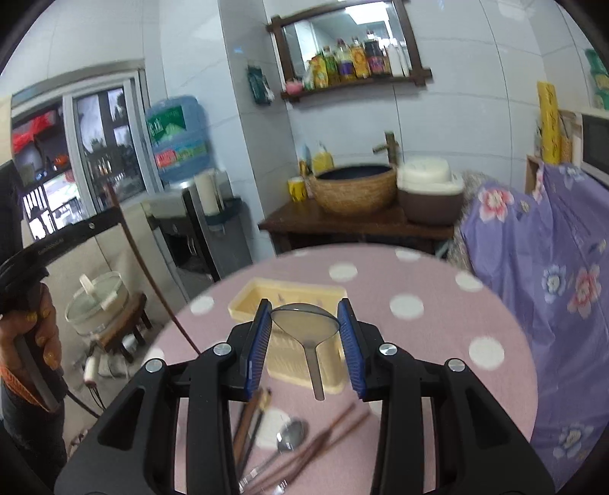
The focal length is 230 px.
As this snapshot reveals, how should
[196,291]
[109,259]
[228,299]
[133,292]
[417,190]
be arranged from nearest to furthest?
[228,299] < [417,190] < [109,259] < [133,292] < [196,291]

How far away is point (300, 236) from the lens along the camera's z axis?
1.052m

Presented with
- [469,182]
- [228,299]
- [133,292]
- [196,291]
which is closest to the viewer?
[228,299]

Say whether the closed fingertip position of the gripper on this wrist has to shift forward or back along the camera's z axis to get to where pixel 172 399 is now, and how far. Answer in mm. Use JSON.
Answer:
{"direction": "back", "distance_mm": 76}

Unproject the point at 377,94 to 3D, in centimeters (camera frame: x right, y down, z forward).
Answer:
(34.7, -73.0, 91.8)

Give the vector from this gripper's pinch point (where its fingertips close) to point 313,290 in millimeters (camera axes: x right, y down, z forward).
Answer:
(10, 20, 168)

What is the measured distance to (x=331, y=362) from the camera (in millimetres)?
264

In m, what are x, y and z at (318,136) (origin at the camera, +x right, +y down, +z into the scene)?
(0.072, -0.589, 1.163)

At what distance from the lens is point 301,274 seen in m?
0.612

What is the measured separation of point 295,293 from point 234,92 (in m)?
0.915

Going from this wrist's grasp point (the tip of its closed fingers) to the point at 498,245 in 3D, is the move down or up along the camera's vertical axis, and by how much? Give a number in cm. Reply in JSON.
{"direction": "up", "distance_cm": 3.9}

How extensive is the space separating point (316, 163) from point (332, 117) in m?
0.263

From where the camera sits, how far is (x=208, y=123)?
3.072ft

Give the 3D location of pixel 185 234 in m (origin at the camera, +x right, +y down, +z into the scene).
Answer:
(-0.533, -0.051, 0.954)

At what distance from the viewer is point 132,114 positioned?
817mm

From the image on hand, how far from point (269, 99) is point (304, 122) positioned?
28.1 cm

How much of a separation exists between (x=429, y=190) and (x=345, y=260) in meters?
0.329

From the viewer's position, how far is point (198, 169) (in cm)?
93.8

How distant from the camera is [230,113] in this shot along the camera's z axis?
0.863m

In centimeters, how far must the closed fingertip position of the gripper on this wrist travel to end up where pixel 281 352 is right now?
19.3

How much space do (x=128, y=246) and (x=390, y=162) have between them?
1317 millimetres

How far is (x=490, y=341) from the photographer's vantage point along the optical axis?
291 millimetres

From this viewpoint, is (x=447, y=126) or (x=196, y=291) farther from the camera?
(x=196, y=291)

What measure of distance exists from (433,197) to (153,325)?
3.319ft

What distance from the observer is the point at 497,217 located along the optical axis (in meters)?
0.540

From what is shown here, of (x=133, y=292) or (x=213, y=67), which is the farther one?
(x=133, y=292)

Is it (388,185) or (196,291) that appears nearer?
(388,185)
